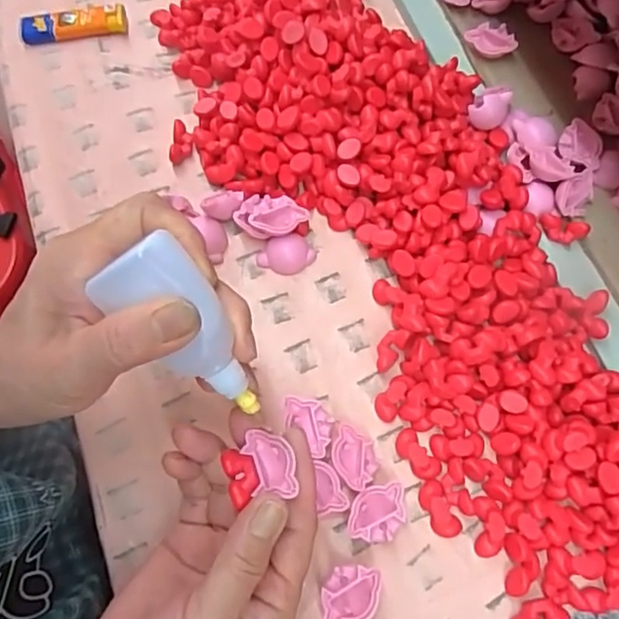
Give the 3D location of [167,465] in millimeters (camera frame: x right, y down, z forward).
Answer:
(-69, 76, 294)

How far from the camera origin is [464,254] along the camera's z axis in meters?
0.377

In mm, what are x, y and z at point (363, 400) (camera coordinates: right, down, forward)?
(33, 56, 363)

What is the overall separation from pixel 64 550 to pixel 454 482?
0.222m

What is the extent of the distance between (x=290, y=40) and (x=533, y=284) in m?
0.228

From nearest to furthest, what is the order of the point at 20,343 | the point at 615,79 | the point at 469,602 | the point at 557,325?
1. the point at 20,343
2. the point at 469,602
3. the point at 557,325
4. the point at 615,79

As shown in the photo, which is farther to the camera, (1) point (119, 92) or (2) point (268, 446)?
(1) point (119, 92)

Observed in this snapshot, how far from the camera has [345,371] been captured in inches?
14.54

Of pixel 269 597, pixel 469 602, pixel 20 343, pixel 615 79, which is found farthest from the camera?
pixel 615 79

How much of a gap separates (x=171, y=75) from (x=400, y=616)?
0.395 metres

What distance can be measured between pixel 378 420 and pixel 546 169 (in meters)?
0.199

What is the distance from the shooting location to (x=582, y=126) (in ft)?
1.325

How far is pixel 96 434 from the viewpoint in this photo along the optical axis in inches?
14.16

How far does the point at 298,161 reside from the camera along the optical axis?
391mm

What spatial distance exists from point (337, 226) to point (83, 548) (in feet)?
0.818

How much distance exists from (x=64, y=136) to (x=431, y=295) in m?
0.287

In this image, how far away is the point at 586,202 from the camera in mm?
394

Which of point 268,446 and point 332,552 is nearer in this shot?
point 268,446

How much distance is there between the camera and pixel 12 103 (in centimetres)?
44.9

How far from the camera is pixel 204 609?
257 mm

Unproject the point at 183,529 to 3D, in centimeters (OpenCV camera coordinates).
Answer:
(-6.5, 11.3, 31.3)

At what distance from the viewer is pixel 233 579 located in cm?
25.9
